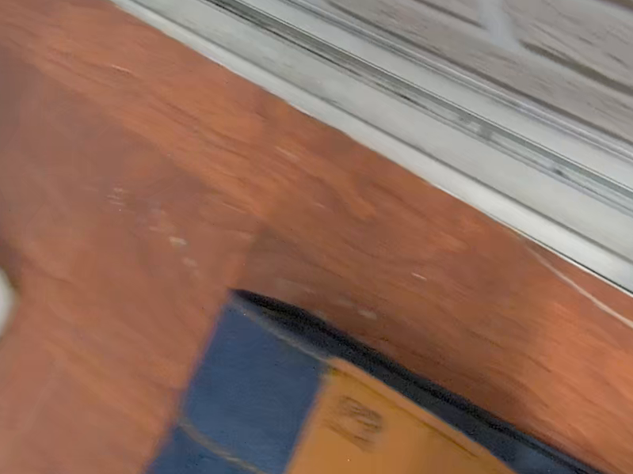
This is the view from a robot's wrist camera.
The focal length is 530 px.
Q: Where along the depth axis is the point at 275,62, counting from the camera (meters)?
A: About 0.30 meters
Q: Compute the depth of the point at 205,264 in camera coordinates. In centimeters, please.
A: About 24 centimeters
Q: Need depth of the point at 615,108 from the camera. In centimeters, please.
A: About 18 centimeters
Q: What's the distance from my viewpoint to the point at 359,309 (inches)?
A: About 8 inches
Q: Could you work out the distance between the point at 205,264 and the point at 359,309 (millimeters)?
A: About 73 millimeters
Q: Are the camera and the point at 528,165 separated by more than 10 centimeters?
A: Yep
